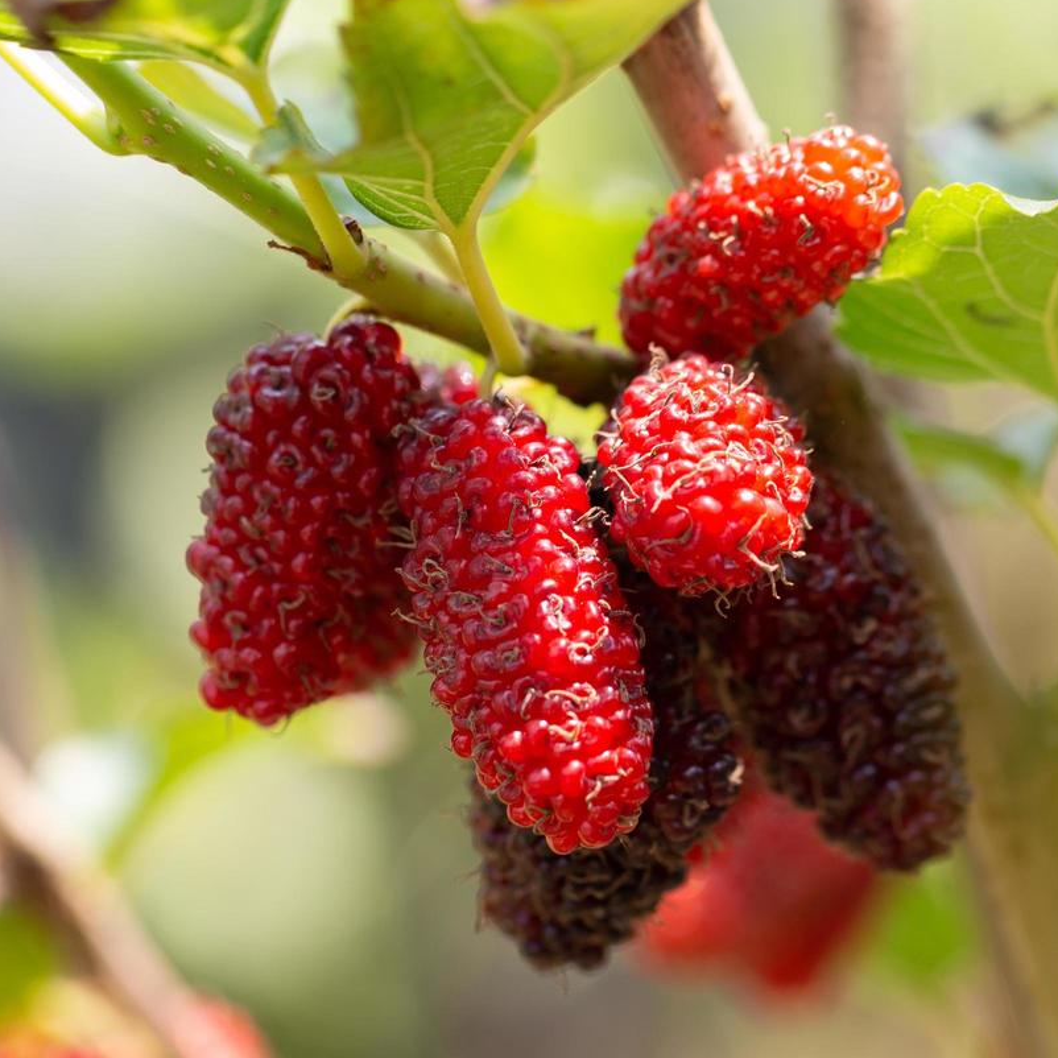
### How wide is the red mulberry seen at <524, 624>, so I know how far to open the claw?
1.1 centimeters

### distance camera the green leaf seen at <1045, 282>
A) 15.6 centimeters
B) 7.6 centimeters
A) 15.6 centimeters

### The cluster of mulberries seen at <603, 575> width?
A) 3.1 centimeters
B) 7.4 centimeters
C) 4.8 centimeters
C) 4.8 centimeters

